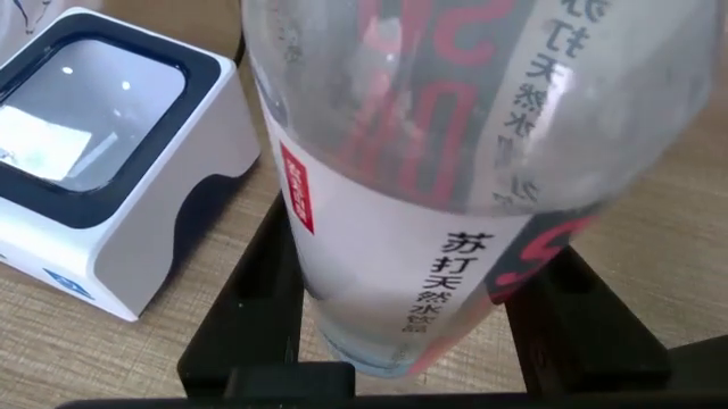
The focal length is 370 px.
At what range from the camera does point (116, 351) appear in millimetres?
158

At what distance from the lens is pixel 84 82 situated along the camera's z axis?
0.165 meters

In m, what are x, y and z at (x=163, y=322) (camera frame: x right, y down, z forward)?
(-0.089, 0.053, 0.165)

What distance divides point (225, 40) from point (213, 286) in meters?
0.177

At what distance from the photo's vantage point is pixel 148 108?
0.538 ft

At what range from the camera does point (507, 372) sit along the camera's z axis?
6.55 inches

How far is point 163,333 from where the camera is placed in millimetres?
162

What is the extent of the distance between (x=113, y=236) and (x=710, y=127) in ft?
1.230

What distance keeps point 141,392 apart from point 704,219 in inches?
12.42

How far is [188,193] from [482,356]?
0.498 ft

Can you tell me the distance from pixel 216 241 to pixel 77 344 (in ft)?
0.231

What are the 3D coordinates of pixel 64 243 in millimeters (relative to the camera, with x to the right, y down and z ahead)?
(-104, 14, 128)

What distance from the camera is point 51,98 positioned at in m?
0.158

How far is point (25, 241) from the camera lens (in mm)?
131

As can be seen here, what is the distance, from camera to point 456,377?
162mm

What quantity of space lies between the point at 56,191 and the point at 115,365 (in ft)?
0.250

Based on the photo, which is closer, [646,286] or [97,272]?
[97,272]

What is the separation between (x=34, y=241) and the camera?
130 mm

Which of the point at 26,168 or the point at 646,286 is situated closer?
the point at 26,168

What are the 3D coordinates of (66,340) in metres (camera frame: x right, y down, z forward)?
(-0.128, 0.060, 0.159)
